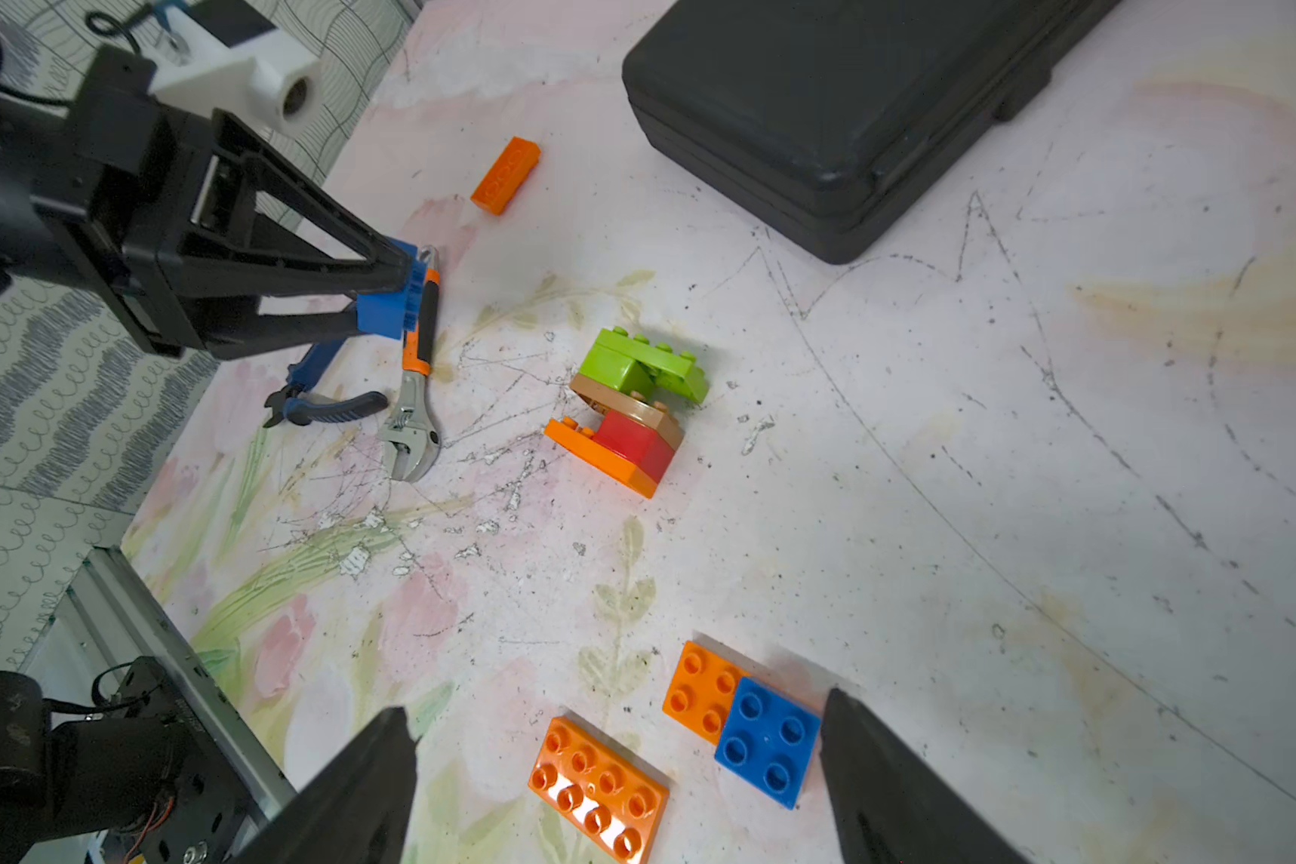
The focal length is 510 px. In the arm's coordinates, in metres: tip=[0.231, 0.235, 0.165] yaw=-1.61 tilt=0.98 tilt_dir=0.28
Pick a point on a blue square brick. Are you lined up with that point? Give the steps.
Blue square brick: pixel (766, 753)
Going straight down, the gripper lands at: (751, 718)
Gap right in the image ≈ 0.004 m
Gap up in the image ≈ -0.011 m
Image right, in the arm's axes = (cos(yaw), sin(yaw)) = (cos(-1.61), sin(-1.61)) = (-0.039, -0.999)
Image up, in the arm's axes = (-sin(yaw), cos(yaw)) = (0.999, -0.039)
Move = gap right × image right + gap up × image up = 0.004 × (-0.039, -0.999) + (-0.011) × (0.999, -0.039) = (-0.011, -0.004) m
New position = tip + move = (0.231, 0.235) + (-0.011, -0.004) = (0.220, 0.231) m
Distance to move = √((-0.011)² + (-0.004)²) = 0.012 m
Lined up (within 0.02 m)? 0.012 < 0.02, so yes
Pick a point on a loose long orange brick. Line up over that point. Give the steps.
Loose long orange brick: pixel (598, 793)
Going straight down, the gripper lands at: (751, 718)
Gap right in the image ≈ -0.076 m
Gap up in the image ≈ -0.031 m
Image right, in the arm's axes = (cos(yaw), sin(yaw)) = (cos(-1.61), sin(-1.61)) = (-0.039, -0.999)
Image up, in the arm's axes = (-sin(yaw), cos(yaw)) = (0.999, -0.039)
Move = gap right × image right + gap up × image up = -0.076 × (-0.039, -0.999) + (-0.031) × (0.999, -0.039) = (-0.028, 0.077) m
New position = tip + move = (0.231, 0.235) + (-0.028, 0.077) = (0.203, 0.312) m
Distance to move = √((-0.028)² + 0.077²) = 0.082 m
Already lined up (within 0.02 m)? 0.082 ≥ 0.02, so no
